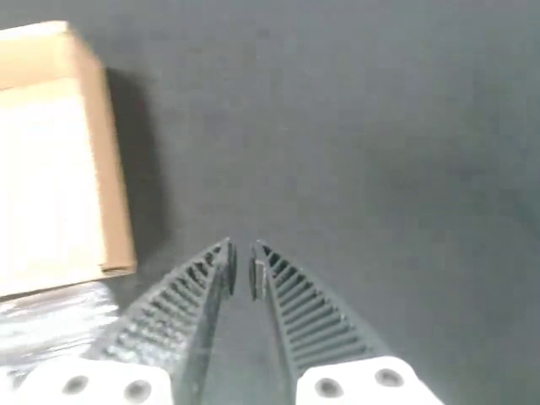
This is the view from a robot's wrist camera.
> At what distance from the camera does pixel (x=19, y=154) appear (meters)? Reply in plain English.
I'd say 0.267m.
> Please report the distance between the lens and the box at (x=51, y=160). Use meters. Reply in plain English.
0.265m.
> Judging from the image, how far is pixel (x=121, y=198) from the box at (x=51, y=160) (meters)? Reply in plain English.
Somewhere around 0.058m.
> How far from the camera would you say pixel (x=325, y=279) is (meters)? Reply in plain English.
I'd say 0.248m.
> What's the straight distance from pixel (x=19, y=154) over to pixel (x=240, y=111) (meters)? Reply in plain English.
Estimated: 0.156m.
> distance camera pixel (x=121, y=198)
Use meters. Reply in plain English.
0.257m, roughly.
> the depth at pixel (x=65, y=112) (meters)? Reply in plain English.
Roughly 0.269m.
